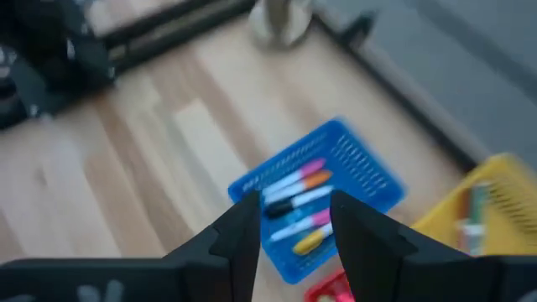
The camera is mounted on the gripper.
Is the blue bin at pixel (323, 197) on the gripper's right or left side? With the gripper as reference, the blue bin at pixel (323, 197) sits to the right.
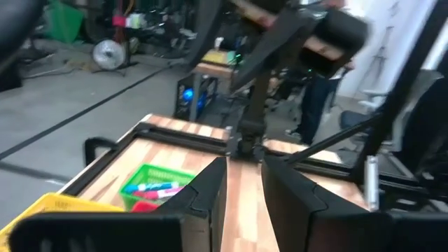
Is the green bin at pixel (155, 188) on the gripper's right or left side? With the gripper as reference, the green bin at pixel (155, 188) sits to the left.
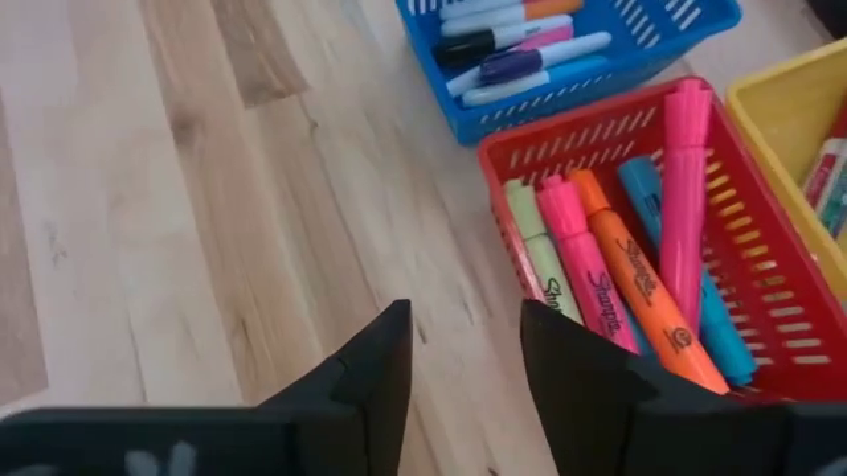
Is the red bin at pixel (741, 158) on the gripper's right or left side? With the gripper as reference, the red bin at pixel (741, 158) sits to the right.
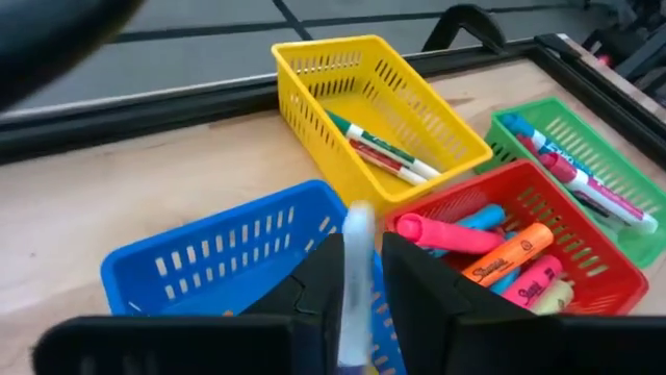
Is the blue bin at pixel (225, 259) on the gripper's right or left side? With the gripper as reference, the blue bin at pixel (225, 259) sits to the left.
